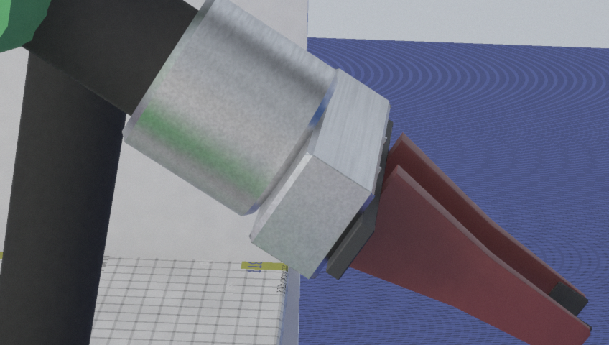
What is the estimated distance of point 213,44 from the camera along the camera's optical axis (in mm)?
562

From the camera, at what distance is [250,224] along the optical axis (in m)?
1.337

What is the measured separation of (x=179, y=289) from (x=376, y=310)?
5.690 ft

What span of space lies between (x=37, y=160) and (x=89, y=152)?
0.025 meters

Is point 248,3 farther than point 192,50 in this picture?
Yes

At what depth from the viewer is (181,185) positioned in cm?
132.7

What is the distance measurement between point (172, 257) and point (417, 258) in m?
0.783

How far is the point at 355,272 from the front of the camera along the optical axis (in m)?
3.169

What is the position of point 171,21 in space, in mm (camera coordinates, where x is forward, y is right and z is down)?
(571, -49, -56)

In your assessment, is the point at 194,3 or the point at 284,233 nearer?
the point at 284,233

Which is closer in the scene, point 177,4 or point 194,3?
point 177,4

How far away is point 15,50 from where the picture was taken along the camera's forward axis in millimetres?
1293

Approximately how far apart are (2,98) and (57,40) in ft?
2.486

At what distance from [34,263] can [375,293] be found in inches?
93.20

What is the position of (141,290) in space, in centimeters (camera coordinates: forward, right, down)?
(128.3, -13.7, 9.8)

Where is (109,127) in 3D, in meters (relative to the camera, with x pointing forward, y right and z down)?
(0.706, -0.090, -0.021)

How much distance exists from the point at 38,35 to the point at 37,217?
0.167 meters

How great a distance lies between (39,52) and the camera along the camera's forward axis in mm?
577

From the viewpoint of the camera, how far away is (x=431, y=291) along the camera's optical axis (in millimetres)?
590

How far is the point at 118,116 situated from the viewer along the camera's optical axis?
2.325 ft

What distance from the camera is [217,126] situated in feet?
1.842
